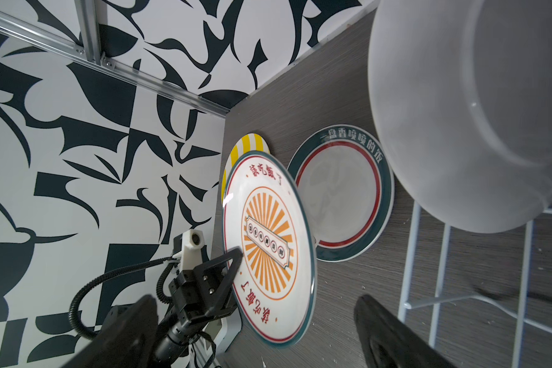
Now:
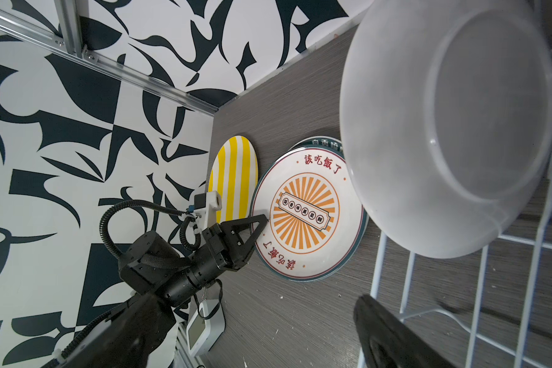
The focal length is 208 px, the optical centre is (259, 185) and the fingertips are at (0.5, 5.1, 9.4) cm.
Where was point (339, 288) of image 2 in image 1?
[362, 280]
